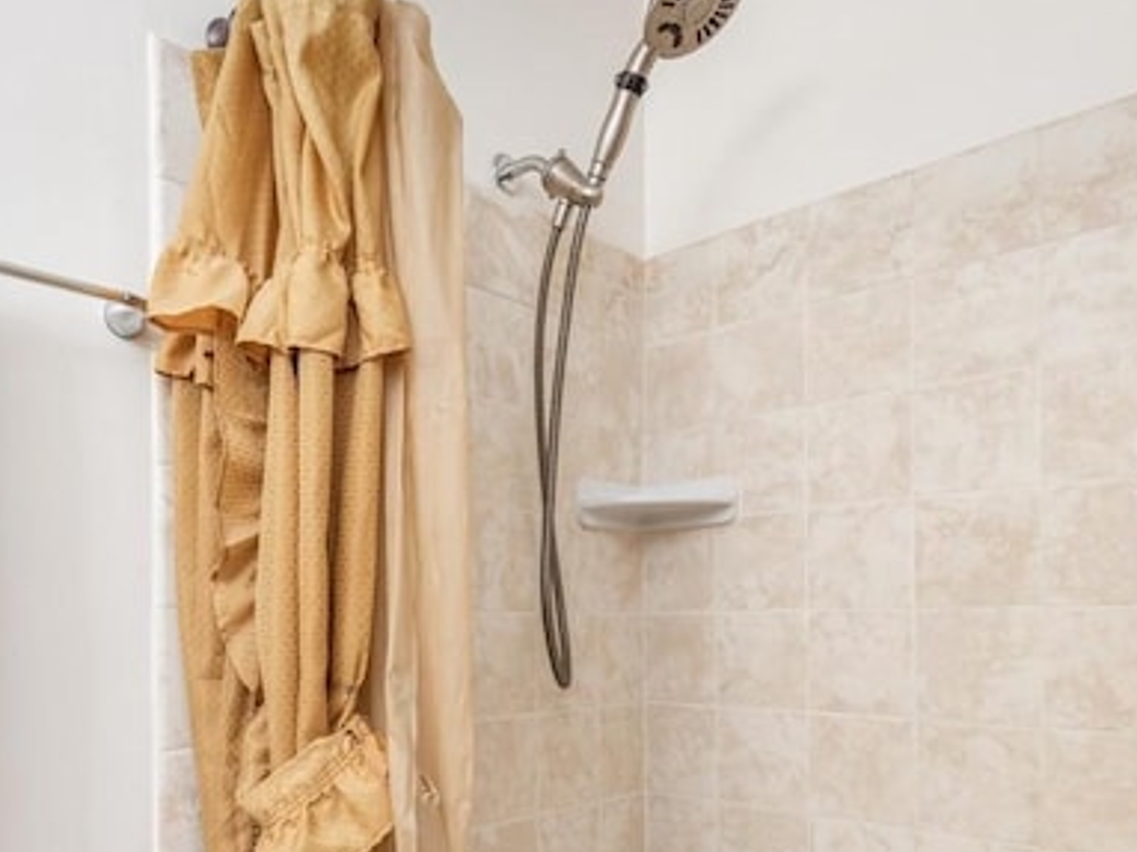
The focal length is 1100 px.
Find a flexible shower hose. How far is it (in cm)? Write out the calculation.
Pixel: (553, 434)
Edges: (559, 684), (565, 203)
Apparent span = √((565 - 559)² + (684 - 203)²) = 481 px
True span ≈ 62.0 cm
Depth = focal length × true span / apparent span = 1100 × 62.0 / 481 = 141.8 cm
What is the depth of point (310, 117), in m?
0.952
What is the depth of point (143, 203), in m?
1.056
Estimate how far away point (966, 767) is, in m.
1.255
